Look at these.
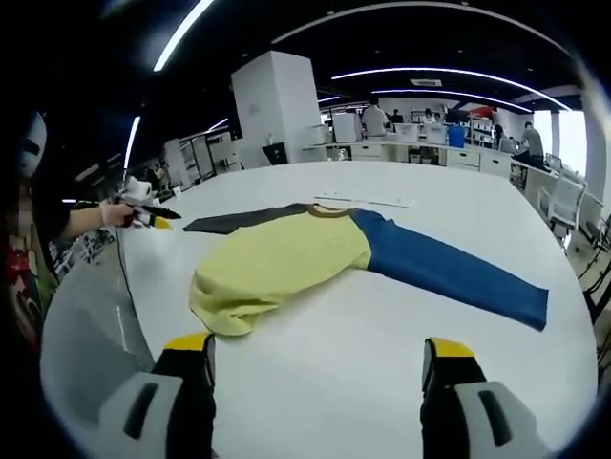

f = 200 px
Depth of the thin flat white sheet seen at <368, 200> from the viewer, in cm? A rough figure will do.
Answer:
51
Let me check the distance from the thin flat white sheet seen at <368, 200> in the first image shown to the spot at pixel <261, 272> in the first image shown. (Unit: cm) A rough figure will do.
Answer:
34
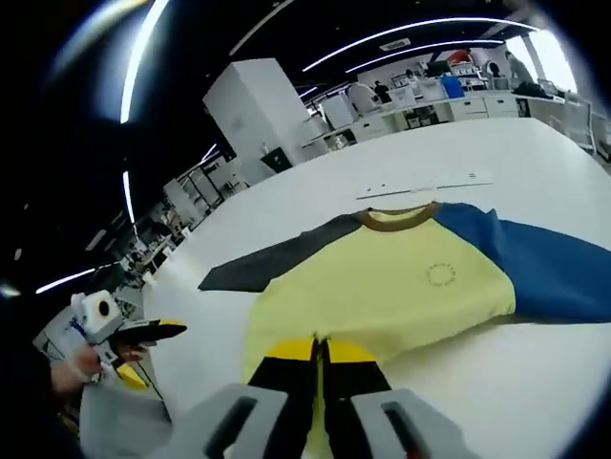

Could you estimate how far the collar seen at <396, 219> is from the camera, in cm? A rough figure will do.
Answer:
29
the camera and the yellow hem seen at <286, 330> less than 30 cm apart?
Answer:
Yes.
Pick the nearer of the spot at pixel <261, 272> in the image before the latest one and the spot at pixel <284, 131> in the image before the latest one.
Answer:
spot at pixel <261, 272> in the image before the latest one
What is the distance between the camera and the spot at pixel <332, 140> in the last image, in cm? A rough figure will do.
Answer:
281
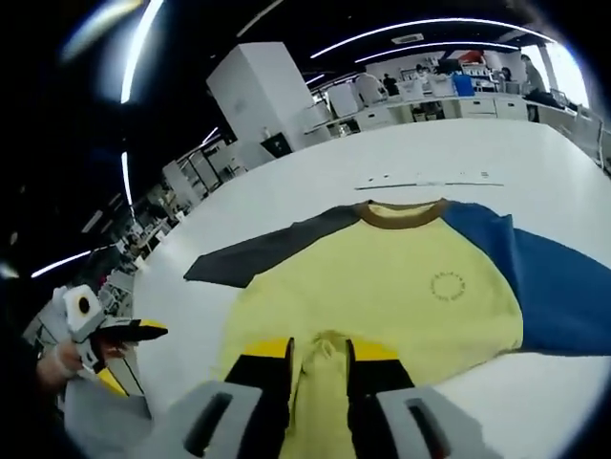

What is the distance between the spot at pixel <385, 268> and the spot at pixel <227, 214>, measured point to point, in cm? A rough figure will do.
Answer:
62
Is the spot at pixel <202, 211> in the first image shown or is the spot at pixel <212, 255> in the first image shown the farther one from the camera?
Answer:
spot at pixel <202, 211> in the first image shown
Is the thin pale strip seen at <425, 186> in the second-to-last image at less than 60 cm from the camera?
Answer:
Yes.
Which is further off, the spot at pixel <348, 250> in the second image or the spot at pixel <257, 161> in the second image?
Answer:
spot at pixel <257, 161> in the second image
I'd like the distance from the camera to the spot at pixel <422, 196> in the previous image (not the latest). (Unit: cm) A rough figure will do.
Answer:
31
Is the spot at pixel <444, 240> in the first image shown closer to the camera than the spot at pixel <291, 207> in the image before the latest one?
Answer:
Yes.
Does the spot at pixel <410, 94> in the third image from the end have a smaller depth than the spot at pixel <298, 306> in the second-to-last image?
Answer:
No.
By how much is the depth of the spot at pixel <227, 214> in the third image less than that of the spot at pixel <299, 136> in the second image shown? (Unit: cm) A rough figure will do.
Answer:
214
